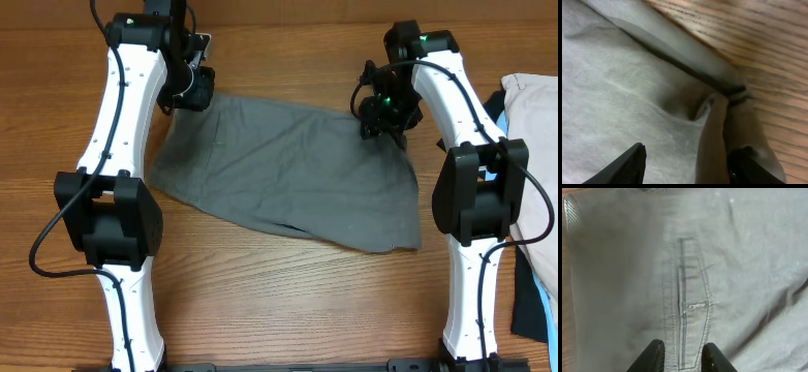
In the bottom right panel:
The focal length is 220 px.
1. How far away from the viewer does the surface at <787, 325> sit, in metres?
Approximately 0.230 m.
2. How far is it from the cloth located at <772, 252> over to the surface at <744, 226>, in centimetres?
My estimate is 3.9 cm.
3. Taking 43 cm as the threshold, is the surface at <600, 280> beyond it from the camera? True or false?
false
